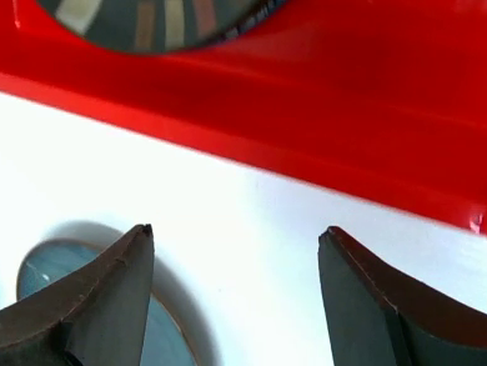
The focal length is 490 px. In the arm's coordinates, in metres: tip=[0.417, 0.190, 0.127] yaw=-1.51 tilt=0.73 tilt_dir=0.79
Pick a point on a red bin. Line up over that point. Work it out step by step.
Red bin: at (436, 83)
Spot straight below the gripper: (318, 170)
Offset right in the picture ≈ 0.031 m
Offset up in the picture ≈ 0.027 m
Picture right, in the arm's axes = (cos(yaw), sin(yaw)) = (cos(-1.51), sin(-1.51)) = (0.061, -0.998)
Picture up, in the arm's axes = (-sin(yaw), cos(yaw)) = (0.998, 0.061)
Move = offset right × picture right + offset up × picture up = 0.031 × (0.061, -0.998) + 0.027 × (0.998, 0.061) = (0.029, -0.029) m
New position = tip + move = (0.417, 0.190) + (0.029, -0.029) = (0.446, 0.161) m
Length of the move = √(0.029² + (-0.029)²) = 0.041 m
Lined up to begin with (within 0.02 m)? 0.041 ≥ 0.02, so no
